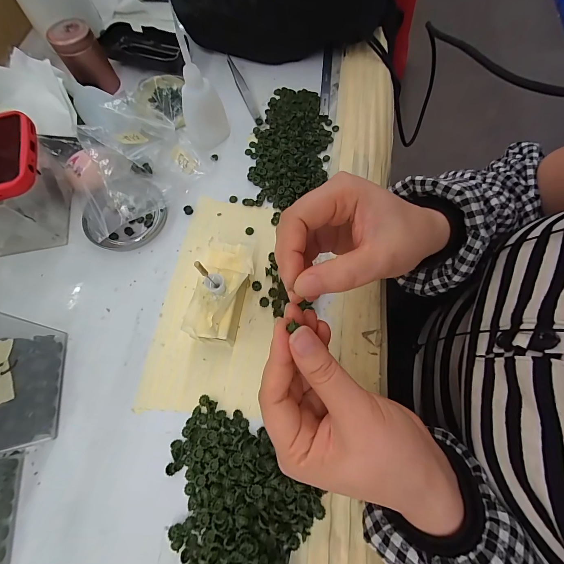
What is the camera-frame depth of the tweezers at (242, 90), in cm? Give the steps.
Edge pixels: (227, 56), (261, 124)
Real span across the line of sight ≈ 9.3 cm
Span in the image = √((261 - 227)² + (124 - 56)²) = 76 px
Focal length ≈ 300 px
Distance from the camera = focal length · real span / span in the image = 300 · 9.3 / 76 = 36.7 cm
